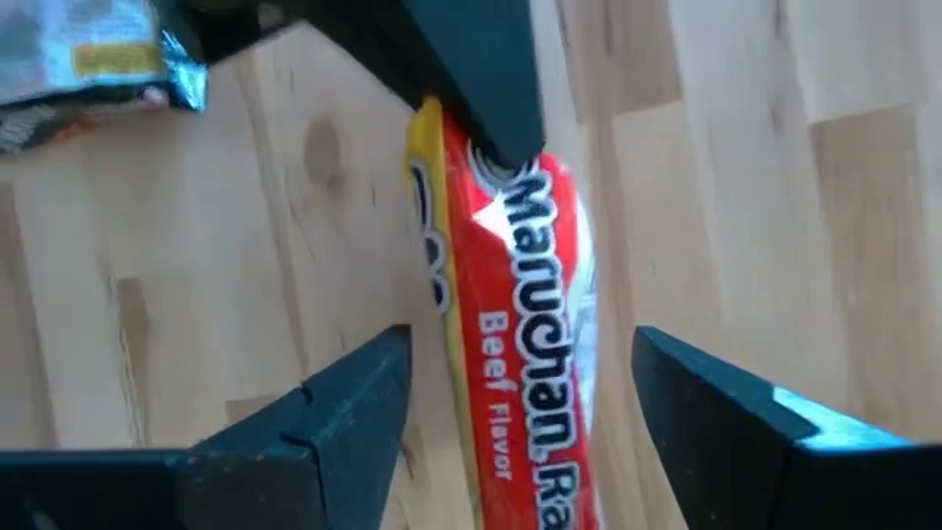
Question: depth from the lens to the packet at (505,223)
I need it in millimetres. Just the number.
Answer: 90

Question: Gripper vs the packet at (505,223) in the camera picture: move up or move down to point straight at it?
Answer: up

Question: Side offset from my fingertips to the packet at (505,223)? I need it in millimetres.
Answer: left 5

